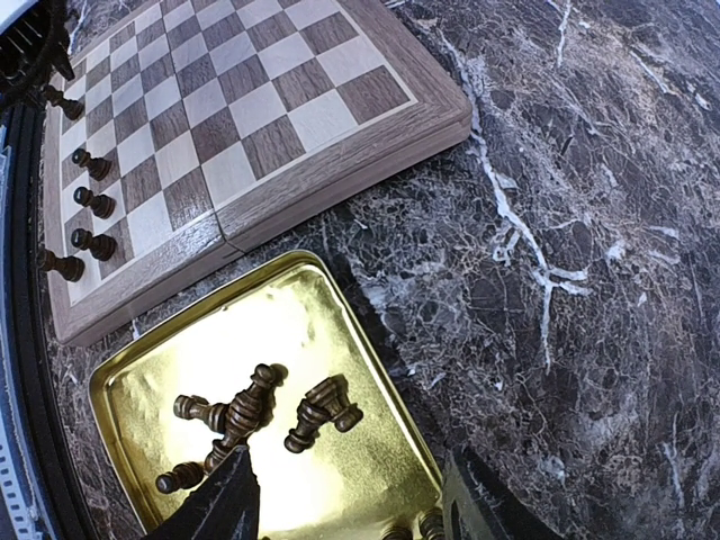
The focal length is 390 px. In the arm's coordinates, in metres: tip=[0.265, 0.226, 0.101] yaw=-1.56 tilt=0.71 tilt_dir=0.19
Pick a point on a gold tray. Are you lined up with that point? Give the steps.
Gold tray: at (368, 478)
Spot straight below the gripper: (379, 422)
Offset right in the image ≈ -0.005 m
Offset up in the image ≈ -0.030 m
Image right, in the arm's axes = (cos(yaw), sin(yaw)) = (cos(-1.56), sin(-1.56)) = (0.011, -1.000)
Image up, in the arm's axes = (-sin(yaw), cos(yaw)) = (1.000, 0.011)
Move = offset right × image right + offset up × image up = -0.005 × (0.011, -1.000) + (-0.030) × (1.000, 0.011) = (-0.030, 0.005) m
New position = tip + move = (0.265, 0.226) + (-0.030, 0.005) = (0.235, 0.231) m
Distance to move = √((-0.030)² + 0.005²) = 0.030 m
Lined up (within 0.02 m)? 0.030 ≥ 0.02, so no
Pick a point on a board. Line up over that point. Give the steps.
Board: at (241, 115)
Spot straight below the gripper: (379, 422)
Offset right in the image ≈ -0.072 m
Offset up in the image ≈ 0.166 m
Image right, in the arm's axes = (cos(yaw), sin(yaw)) = (cos(-1.56), sin(-1.56)) = (0.011, -1.000)
Image up, in the arm's axes = (-sin(yaw), cos(yaw)) = (1.000, 0.011)
Move = offset right × image right + offset up × image up = -0.072 × (0.011, -1.000) + 0.166 × (1.000, 0.011) = (0.165, 0.074) m
New position = tip + move = (0.265, 0.226) + (0.165, 0.074) = (0.430, 0.300) m
Distance to move = √(0.165² + 0.074²) = 0.181 m
Lined up to begin with (within 0.02 m)? 0.181 ≥ 0.02, so no
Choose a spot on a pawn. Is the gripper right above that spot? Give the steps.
Pawn: at (101, 205)
Spot straight below the gripper: (379, 422)
Offset right in the image ≈ -0.165 m
Offset up in the image ≈ 0.118 m
Image right, in the arm's axes = (cos(yaw), sin(yaw)) = (cos(-1.56), sin(-1.56)) = (0.011, -1.000)
Image up, in the arm's axes = (-sin(yaw), cos(yaw)) = (1.000, 0.011)
Move = offset right × image right + offset up × image up = -0.165 × (0.011, -1.000) + 0.118 × (1.000, 0.011) = (0.116, 0.166) m
New position = tip + move = (0.265, 0.226) + (0.116, 0.166) = (0.381, 0.392) m
Distance to move = √(0.116² + 0.166²) = 0.203 m
Lined up (within 0.02 m)? 0.203 ≥ 0.02, so no
